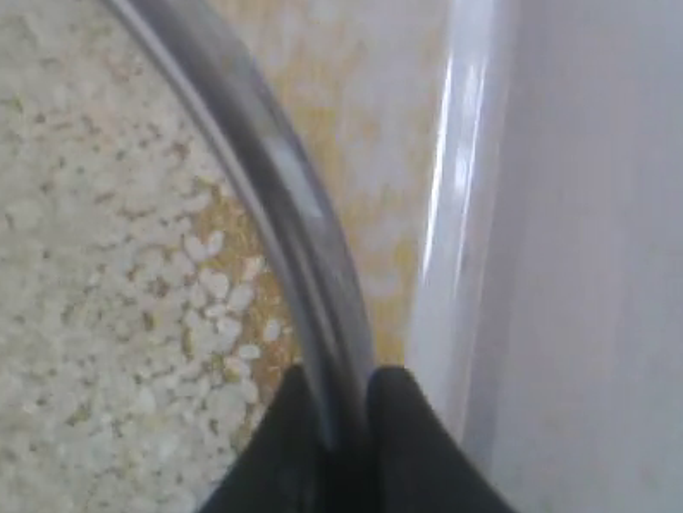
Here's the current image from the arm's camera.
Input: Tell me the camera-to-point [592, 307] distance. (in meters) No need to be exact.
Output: Roughly 0.20 m.
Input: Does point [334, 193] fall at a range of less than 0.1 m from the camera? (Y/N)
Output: N.
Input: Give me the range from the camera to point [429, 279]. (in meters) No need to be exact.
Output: Roughly 0.20 m.
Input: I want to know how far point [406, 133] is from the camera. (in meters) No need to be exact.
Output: Roughly 0.20 m.
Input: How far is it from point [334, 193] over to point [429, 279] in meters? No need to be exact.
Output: Roughly 0.03 m.
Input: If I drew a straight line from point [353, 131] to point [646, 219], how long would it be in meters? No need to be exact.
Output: Roughly 0.07 m.
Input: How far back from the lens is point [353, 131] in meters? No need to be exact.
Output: Roughly 0.21 m.
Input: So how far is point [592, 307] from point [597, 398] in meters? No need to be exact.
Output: Roughly 0.02 m.
